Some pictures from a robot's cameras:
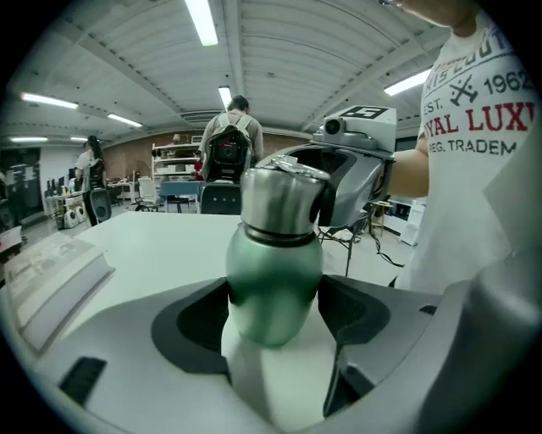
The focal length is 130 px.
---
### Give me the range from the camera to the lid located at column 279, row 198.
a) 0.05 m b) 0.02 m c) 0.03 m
a

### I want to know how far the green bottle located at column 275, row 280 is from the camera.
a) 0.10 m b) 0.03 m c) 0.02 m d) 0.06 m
d

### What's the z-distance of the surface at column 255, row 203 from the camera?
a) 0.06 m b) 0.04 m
a

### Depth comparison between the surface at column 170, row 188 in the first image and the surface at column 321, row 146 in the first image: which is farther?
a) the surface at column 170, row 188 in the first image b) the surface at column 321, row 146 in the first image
a

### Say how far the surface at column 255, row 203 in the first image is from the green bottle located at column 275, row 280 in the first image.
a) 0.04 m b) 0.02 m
a

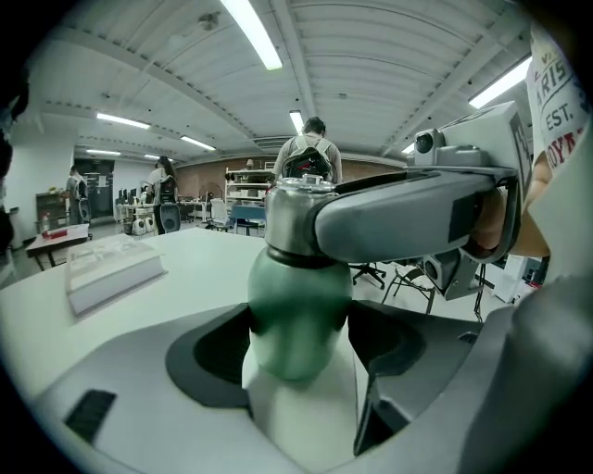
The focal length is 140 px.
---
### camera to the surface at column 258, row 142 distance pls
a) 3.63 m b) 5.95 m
a

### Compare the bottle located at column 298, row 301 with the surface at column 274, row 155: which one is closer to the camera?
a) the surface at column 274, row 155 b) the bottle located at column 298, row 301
b

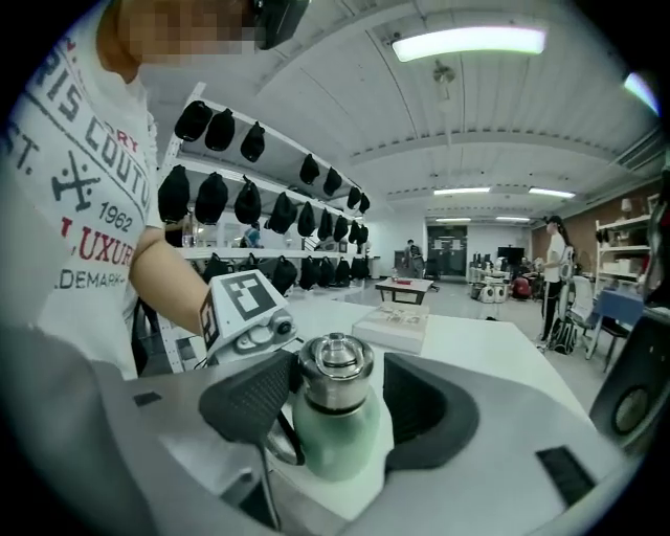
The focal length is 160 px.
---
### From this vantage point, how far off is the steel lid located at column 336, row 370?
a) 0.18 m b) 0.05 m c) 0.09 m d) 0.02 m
c

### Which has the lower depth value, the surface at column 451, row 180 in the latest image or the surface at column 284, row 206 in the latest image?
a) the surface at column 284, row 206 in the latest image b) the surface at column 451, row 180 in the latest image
a

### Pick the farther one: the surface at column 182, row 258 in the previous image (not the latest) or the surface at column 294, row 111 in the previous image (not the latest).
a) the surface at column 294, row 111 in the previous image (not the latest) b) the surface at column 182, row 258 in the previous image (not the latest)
a

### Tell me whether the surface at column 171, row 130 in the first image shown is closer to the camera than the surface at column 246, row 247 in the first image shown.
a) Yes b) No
b

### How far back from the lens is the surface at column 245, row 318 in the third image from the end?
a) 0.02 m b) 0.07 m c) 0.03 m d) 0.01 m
b

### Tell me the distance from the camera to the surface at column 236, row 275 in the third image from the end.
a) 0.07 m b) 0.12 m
a

